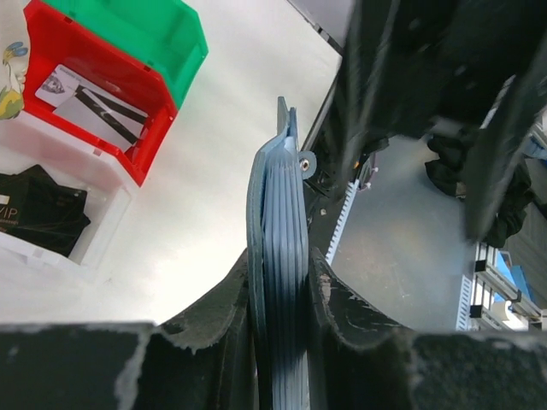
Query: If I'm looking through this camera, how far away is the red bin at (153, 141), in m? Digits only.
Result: 0.459
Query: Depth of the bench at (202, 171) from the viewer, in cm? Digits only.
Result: 52.7
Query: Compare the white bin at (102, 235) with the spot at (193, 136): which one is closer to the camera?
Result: white bin at (102, 235)
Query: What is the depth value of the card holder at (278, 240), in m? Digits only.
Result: 0.103
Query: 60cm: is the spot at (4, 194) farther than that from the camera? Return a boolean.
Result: False
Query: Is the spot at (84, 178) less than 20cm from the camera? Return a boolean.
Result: False
